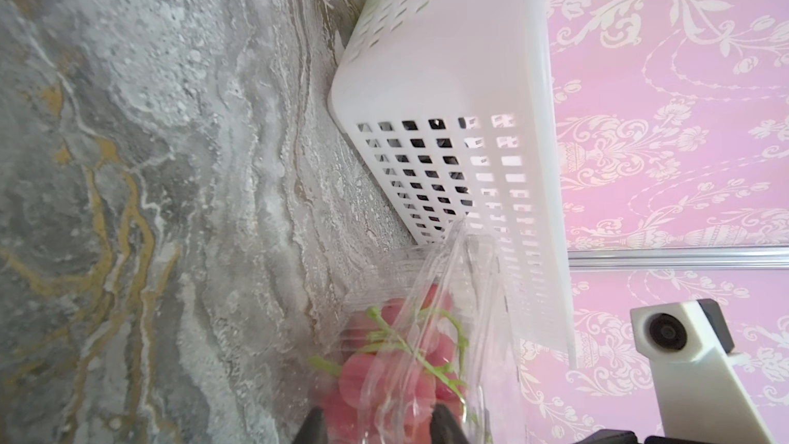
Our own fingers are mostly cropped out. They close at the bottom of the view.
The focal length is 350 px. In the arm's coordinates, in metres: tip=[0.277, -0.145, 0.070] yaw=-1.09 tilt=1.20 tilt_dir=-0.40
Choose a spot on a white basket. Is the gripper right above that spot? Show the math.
White basket: at (441, 108)
Spot straight below the gripper: (228, 393)
Offset right in the image ≈ 0.040 m
Offset up in the image ≈ 0.102 m
Image right, in the arm's axes = (cos(yaw), sin(yaw)) = (cos(-1.09), sin(-1.09)) = (0.462, -0.887)
Image up, in the arm's axes = (-sin(yaw), cos(yaw)) = (0.887, 0.462)
Move = offset right * image right + offset up * image up = 0.040 * (0.462, -0.887) + 0.102 * (0.887, 0.462) = (0.109, 0.012) m
New position = tip + move = (0.277, -0.145) + (0.109, 0.012) = (0.386, -0.133) m
Distance to move = sqrt(0.109^2 + 0.012^2) = 0.110 m
Lined up (within 0.02 m)? 0.110 >= 0.02, so no
